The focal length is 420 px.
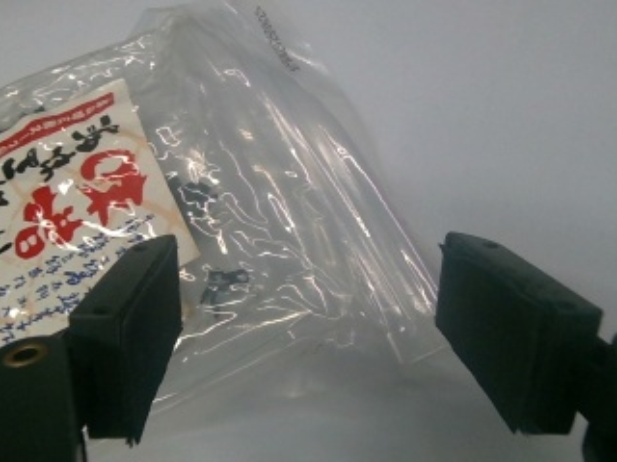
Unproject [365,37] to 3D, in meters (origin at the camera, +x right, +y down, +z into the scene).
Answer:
(0.026, -0.089, 0.194)

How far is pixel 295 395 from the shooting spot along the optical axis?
12.9 cm

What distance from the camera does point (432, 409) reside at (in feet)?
0.404

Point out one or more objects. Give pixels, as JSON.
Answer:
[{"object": "clear bag", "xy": [251, 193]}]

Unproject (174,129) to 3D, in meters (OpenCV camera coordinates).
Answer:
(-0.051, -0.038, 0.155)

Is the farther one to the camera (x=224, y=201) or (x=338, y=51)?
(x=338, y=51)

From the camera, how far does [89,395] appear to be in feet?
0.209

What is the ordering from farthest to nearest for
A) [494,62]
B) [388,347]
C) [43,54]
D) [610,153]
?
[43,54] > [494,62] > [610,153] > [388,347]

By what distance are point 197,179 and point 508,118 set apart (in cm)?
11.9

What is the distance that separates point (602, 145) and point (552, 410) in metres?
0.122

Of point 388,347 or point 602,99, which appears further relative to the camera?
point 602,99

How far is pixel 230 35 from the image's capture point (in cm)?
19.1

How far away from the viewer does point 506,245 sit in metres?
0.143

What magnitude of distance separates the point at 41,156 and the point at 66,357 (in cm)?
12.5

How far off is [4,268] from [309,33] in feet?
0.534

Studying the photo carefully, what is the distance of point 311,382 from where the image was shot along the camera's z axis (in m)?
0.130

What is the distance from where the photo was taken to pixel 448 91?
0.573 feet

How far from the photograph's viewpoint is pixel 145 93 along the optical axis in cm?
16.6
